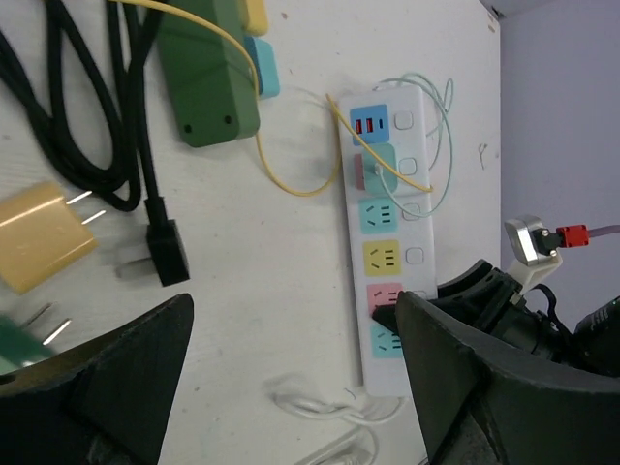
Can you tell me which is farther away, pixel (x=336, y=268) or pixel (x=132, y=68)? pixel (x=336, y=268)
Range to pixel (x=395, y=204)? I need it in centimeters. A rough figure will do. 35
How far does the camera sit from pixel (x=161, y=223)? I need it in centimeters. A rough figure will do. 22
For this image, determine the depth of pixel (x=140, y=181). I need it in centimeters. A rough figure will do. 21
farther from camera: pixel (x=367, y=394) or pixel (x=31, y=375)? pixel (x=367, y=394)
